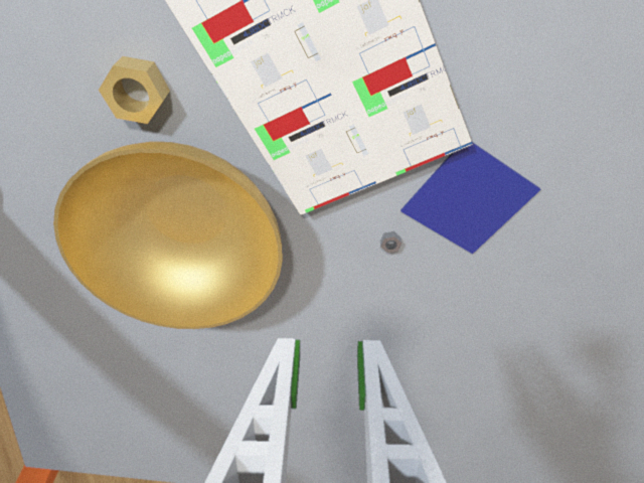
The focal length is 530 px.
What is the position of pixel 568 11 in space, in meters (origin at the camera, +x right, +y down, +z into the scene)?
(0.162, -0.151, 0.351)

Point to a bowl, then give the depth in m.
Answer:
(169,235), 0.464 m

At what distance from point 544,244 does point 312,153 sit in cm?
22.2

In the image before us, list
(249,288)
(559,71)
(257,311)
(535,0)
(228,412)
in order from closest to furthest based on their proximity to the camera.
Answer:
(535,0) → (559,71) → (249,288) → (257,311) → (228,412)

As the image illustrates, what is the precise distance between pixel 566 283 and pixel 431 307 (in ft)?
0.406

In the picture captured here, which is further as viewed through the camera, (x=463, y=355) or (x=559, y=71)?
(x=463, y=355)

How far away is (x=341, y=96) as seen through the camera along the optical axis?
371 millimetres

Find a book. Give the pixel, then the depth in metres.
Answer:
(330,88), 0.368 metres

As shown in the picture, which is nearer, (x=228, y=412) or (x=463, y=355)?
(x=463, y=355)

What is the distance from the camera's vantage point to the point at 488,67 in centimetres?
37.4

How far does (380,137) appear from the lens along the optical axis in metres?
0.389

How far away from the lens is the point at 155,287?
18.42 inches

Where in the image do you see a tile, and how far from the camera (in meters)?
(470, 197), 0.435 meters

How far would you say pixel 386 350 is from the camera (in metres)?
0.551

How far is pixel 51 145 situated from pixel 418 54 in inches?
11.31

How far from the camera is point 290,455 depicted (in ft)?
2.203

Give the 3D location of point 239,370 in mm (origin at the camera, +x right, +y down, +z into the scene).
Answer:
(-88, 139, 576)

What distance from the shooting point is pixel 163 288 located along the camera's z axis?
470 millimetres

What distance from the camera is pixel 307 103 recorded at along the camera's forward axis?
1.230ft

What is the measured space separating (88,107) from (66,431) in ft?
1.440

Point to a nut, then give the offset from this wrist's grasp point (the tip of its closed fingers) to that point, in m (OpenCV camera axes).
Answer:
(123, 100), offset (-0.144, -0.127, 0.257)
